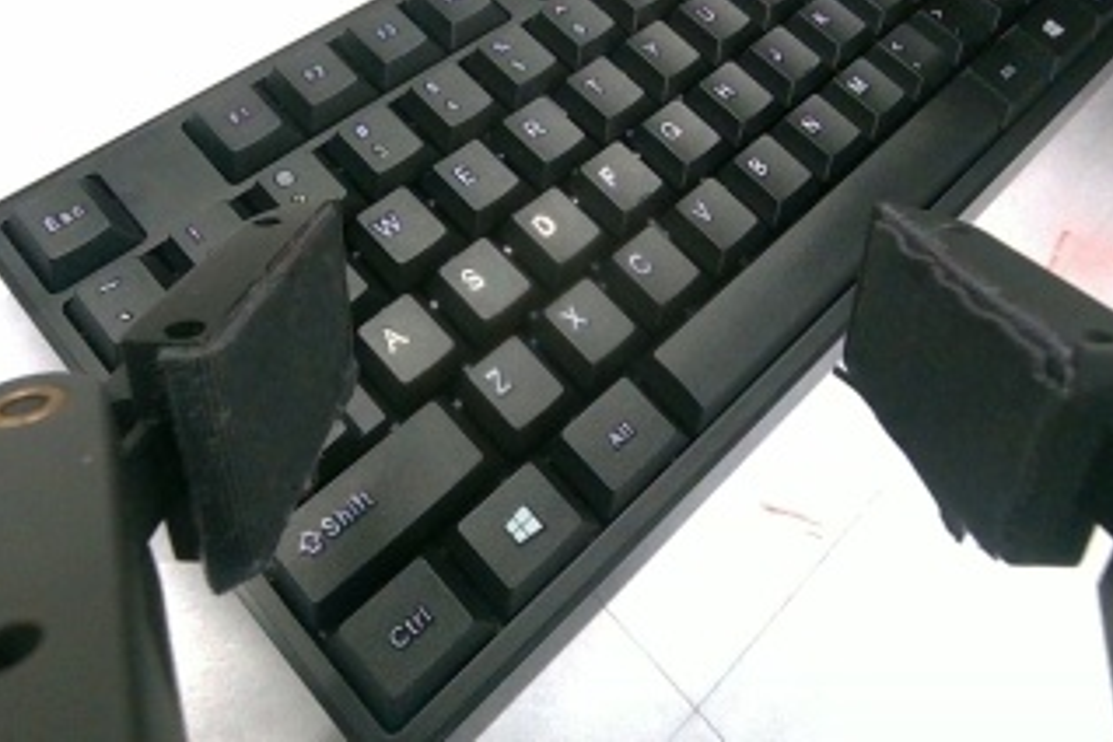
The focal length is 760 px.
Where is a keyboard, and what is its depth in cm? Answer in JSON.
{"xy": [607, 124], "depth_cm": 16.4}
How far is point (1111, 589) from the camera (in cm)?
7.1
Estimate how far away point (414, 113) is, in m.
0.16
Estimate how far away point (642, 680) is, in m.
0.14
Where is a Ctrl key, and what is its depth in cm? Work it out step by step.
Position in the image: (411, 635)
Edges: (359, 688), (453, 594)
Size in the image = √((453 − 359)² + (688 − 594)²) = 133 px
Real size ≈ 2.0 cm
Depth = focal length × real size ÷ size in the image = 760 × 2.0 ÷ 133 = 11.4 cm
